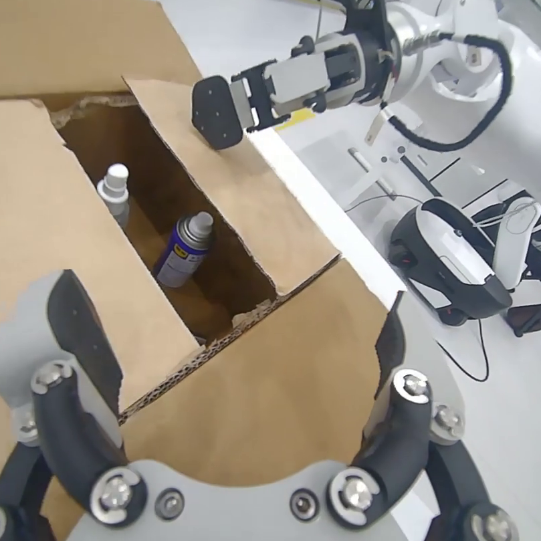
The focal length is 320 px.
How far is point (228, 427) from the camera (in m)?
0.187
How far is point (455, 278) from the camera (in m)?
1.594
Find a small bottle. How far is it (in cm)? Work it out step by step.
Pixel: (190, 239)
Edges: (169, 240), (203, 257)
Size in the image = sqrt((203 - 169)^2 + (257 - 240)^2) = 38 px
Real size ≈ 3.9 cm
Distance from the camera = focal length * real size / size in the image = 320 * 3.9 / 38 = 32.8 cm
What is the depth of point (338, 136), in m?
2.323
